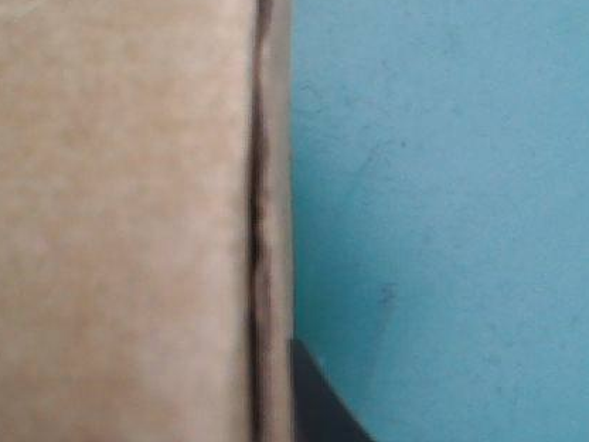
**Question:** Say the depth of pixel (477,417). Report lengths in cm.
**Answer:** Roughly 27.0 cm

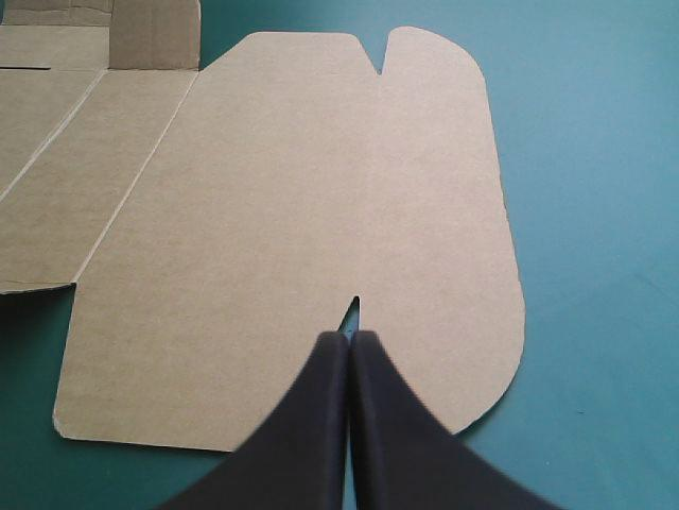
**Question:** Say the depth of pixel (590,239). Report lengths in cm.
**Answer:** Roughly 35.1 cm

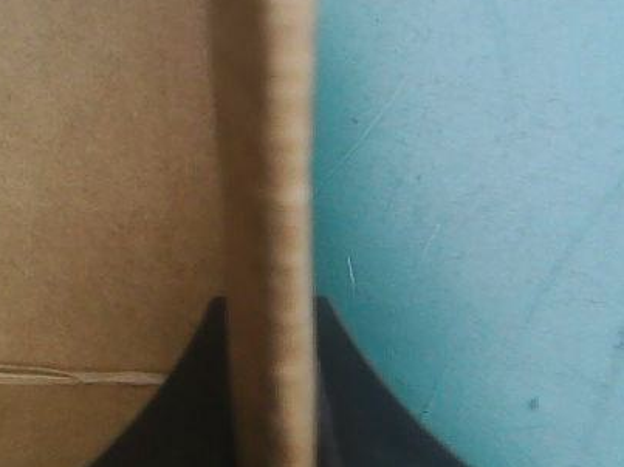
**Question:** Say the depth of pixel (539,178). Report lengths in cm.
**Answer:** Roughly 28.1 cm

